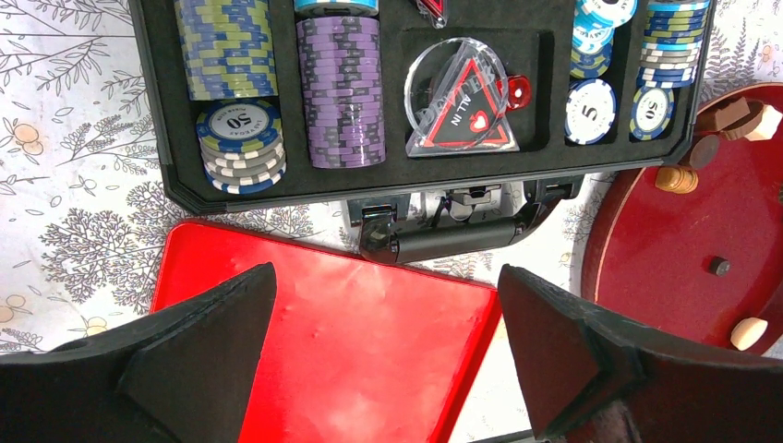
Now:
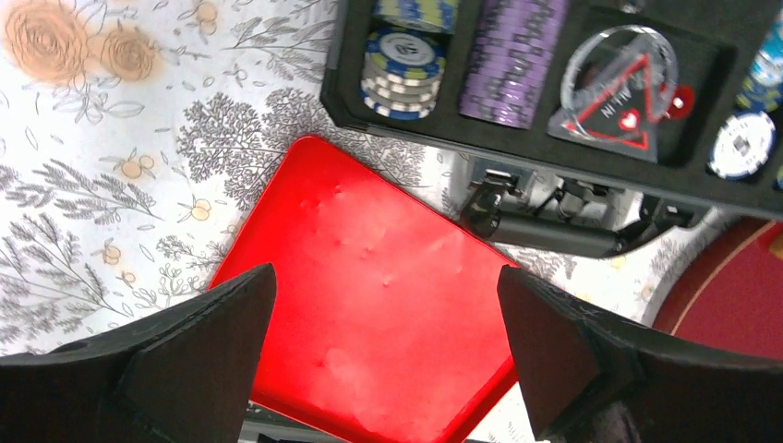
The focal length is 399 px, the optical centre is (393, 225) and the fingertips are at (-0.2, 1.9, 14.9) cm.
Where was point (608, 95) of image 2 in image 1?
[450, 106]
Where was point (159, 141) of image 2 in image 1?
[22, 276]
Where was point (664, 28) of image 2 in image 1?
[480, 30]
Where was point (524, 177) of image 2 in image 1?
[401, 203]
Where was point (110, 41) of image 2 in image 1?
out of view
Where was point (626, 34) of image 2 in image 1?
[448, 45]
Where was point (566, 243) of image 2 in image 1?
[471, 242]
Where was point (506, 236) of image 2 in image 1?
[413, 255]
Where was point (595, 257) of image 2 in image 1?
[503, 246]
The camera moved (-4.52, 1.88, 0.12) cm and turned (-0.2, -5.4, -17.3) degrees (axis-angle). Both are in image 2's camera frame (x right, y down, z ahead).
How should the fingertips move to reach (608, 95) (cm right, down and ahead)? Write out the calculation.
In image 1: (450, 106)
Lens distortion: small
Without the rotation = (450, 106) rotated by (0.2, 5.4, 17.3) degrees = (523, 130)
Parallax in x = 523 - 608 = -85 px
Pixels from centre = 523 - 393 = 130 px
Depth = (focal length * move right - pixels from centre * move ahead) / parallax = (399 * (-4.52) - 130 * 0.12) / (-85) = (-1803.48 - 15.6) / (-85) = -1819.08 / (-85) = 21.4 cm
Right of the camera ~ 11.7 cm
Down from the camera ~ -7.1 cm
Offset = (right, down, depth) - fingertips = (11.7, -7.1, 21.4) - (-0.2, 1.9, 14.9) = (11.9, -9.0, 6.5) cm
Between the fingers? no
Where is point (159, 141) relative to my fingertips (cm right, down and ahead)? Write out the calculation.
In image 1: (22, 276)
Lens distortion: small
Without the rotation = (22, 276) rotated by (0.2, 5.4, 17.3) degrees = (88, 172)
Parallax in x = 88 - 159 = -71 px
Pixels from centre = 88 - 393 = -305 px
Depth = (focal length * move right - pixels from centre * move ahead) / parallax = (399 * (-4.52) - (-305) * 0.12) / (-71) = (-1803.48 - (-36.6)) / (-71) = -1766.88 / (-71) = 24.9 cm
Right of the camera ~ -14.8 cm
Down from the camera ~ -5.3 cm
Offset = (right, down, depth) - fingertips = (-14.8, -5.3, 24.9) - (-0.2, 1.9, 14.9) = (-14.6, -7.2, 10.0) cm
Between the fingers? no
